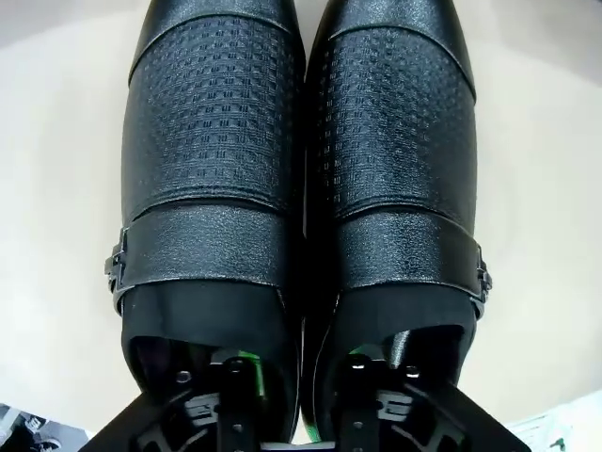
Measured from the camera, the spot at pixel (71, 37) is 146 mm away.
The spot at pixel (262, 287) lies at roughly 99 mm from the camera.
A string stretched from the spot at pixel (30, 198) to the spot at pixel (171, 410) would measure 181 mm.
